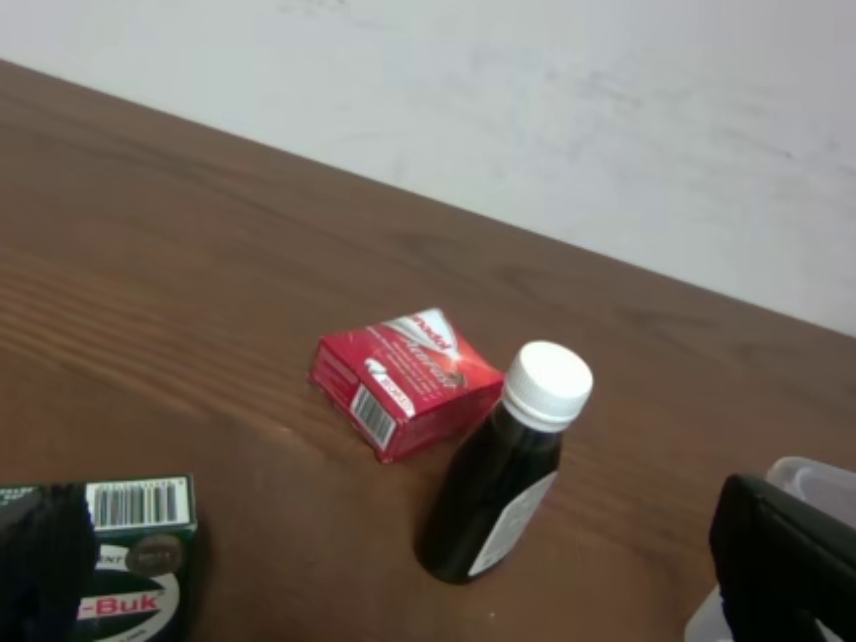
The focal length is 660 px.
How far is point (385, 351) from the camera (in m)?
0.347
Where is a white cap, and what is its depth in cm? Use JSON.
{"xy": [550, 379], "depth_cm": 24.3}
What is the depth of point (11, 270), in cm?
38.5
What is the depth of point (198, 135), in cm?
62.1
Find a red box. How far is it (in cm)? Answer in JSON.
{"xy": [403, 373], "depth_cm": 33.6}
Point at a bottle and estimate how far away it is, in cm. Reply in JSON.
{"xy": [500, 473], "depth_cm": 25.6}
